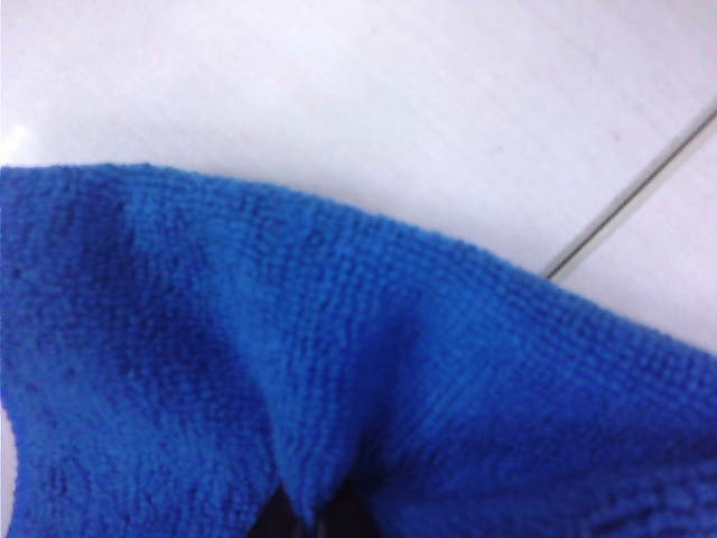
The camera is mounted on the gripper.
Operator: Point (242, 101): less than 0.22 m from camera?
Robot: yes
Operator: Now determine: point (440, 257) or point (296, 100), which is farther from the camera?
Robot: Point (296, 100) lies farther out.
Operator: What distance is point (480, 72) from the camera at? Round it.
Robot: About 0.11 m.
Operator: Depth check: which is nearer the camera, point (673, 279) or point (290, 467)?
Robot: Point (290, 467).
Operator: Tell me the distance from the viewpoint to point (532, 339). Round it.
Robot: Roughly 0.09 m.
